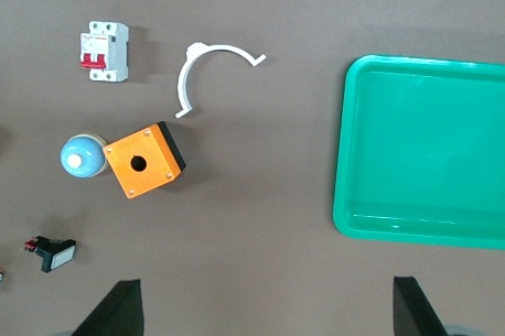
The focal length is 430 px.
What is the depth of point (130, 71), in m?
0.608
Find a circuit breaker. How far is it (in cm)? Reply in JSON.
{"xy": [104, 53], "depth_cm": 54.1}
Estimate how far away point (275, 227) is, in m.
0.646
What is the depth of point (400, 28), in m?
0.590
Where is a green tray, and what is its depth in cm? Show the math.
Position in the image: (459, 151)
Endpoints: (452, 245), (467, 62)
Size in pixels = √((467 − 452)² + (245 − 62)²) = 184 px
Physical size ≈ 26.1 cm
Depth = focal length × physical size ÷ size in pixels = 430 × 26.1 ÷ 184 = 61.0 cm
